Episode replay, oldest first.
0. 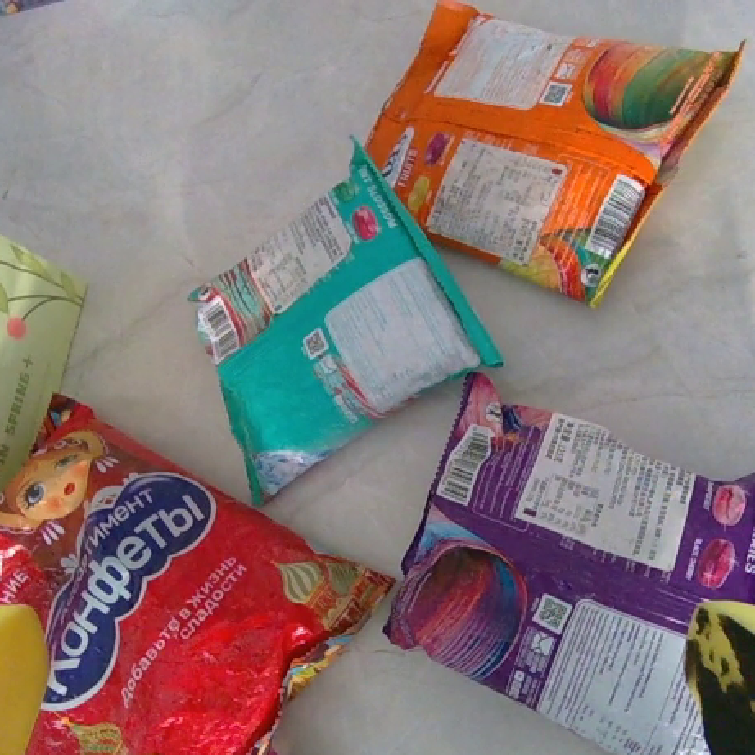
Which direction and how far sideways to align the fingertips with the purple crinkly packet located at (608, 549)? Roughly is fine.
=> Right by 94 mm
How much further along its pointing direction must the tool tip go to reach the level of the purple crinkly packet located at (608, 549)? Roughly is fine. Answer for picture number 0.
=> Around 125 mm
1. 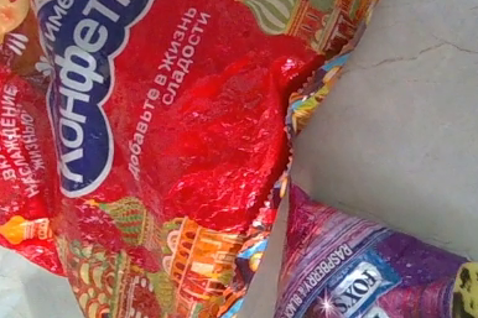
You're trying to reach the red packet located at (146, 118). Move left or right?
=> Left
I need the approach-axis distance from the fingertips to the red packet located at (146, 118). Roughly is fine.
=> Around 109 mm
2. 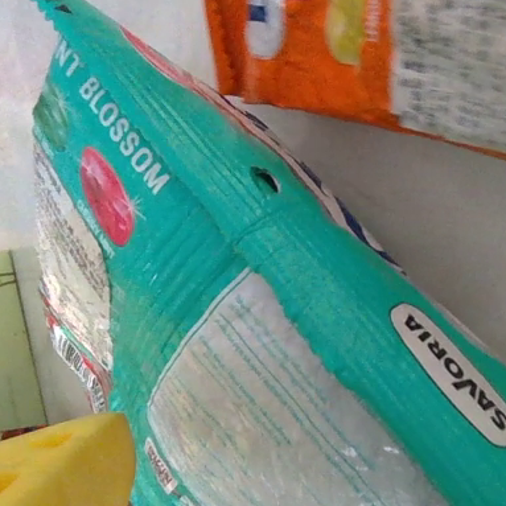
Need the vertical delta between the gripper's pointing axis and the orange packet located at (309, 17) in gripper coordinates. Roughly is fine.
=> Up by 68 mm
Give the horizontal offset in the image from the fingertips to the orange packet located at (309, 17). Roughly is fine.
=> Left by 5 mm
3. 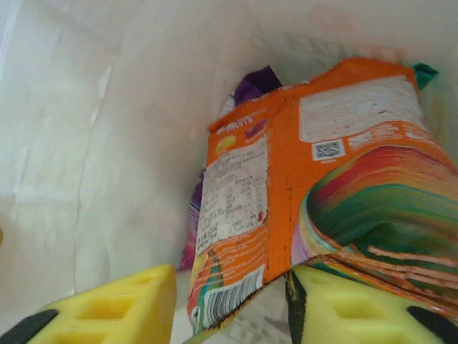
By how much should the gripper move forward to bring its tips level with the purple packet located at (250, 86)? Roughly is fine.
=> Around 136 mm
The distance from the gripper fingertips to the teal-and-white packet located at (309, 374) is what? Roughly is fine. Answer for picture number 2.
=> Around 29 mm
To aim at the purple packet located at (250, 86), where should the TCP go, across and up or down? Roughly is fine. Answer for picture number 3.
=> Right by 15 mm / up by 40 mm
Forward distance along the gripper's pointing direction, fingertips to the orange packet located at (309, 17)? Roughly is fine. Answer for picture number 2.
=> Around 34 mm
